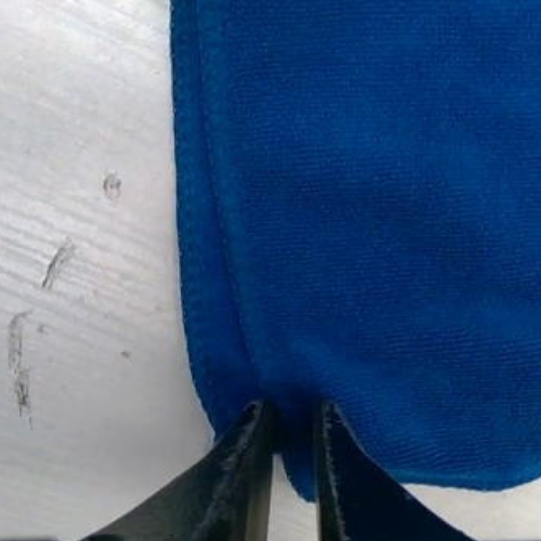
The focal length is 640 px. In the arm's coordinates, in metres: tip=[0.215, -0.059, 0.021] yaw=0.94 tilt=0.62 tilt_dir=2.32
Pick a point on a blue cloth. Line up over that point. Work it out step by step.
Blue cloth: at (509, 157)
Spot straight below the gripper: (291, 393)
Offset right in the picture ≈ 0.053 m
Offset up in the picture ≈ 0.058 m
Picture right, in the arm's axes = (cos(yaw), sin(yaw)) = (cos(0.94), sin(0.94)) = (0.590, 0.808)
Picture up, in the arm's axes = (-sin(yaw), cos(yaw)) = (-0.808, 0.590)
Move = offset right × picture right + offset up × picture up = 0.053 × (0.590, 0.808) + 0.058 × (-0.808, 0.590) = (-0.016, 0.077) m
Target = tip + move = (0.215, -0.059) + (-0.016, 0.077) = (0.199, 0.018) m
Distance to move = √((-0.016)² + 0.077²) = 0.079 m
Lined up to begin with (within 0.02 m)? 0.079 ≥ 0.02, so no
